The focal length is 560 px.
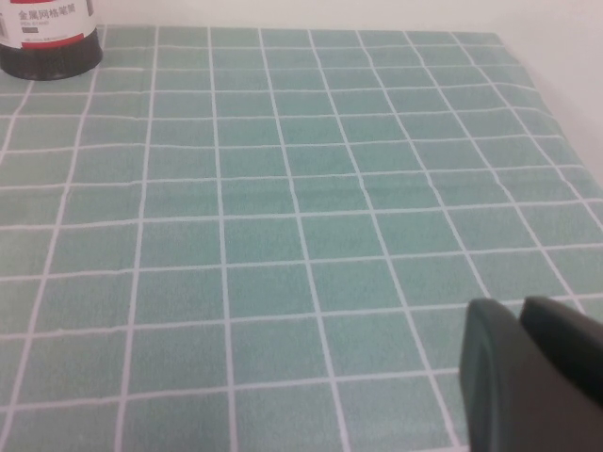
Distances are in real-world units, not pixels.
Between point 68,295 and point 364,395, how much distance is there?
0.531ft

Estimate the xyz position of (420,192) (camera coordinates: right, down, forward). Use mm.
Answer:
(88, -28, 392)

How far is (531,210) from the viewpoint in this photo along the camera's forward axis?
0.386 m

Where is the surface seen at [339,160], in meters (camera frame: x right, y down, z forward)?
(0.034, -0.052, 0.412)

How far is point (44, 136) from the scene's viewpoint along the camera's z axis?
1.331 ft

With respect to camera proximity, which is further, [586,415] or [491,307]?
[491,307]

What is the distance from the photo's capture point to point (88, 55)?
1.562 ft

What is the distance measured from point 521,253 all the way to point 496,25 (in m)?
0.349

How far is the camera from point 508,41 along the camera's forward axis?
0.611m

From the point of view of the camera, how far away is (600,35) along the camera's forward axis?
23.69 inches

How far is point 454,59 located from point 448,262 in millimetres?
287

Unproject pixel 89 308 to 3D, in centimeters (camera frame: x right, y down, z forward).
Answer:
(-10.6, 4.0, 29.6)

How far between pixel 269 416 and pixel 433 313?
11.1cm

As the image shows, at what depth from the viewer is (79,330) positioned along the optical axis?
0.286 m

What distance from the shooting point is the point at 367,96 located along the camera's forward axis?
485mm

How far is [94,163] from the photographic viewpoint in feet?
1.269

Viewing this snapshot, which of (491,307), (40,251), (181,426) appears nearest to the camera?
(491,307)

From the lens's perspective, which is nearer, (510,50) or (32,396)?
(32,396)

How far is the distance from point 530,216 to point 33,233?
314 mm

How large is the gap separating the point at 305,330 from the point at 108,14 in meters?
0.410

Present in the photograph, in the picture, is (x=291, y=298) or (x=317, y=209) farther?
(x=317, y=209)

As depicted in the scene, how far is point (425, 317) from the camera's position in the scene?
31.0 cm

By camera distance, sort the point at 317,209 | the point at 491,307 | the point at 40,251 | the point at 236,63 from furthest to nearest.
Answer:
the point at 236,63
the point at 317,209
the point at 40,251
the point at 491,307
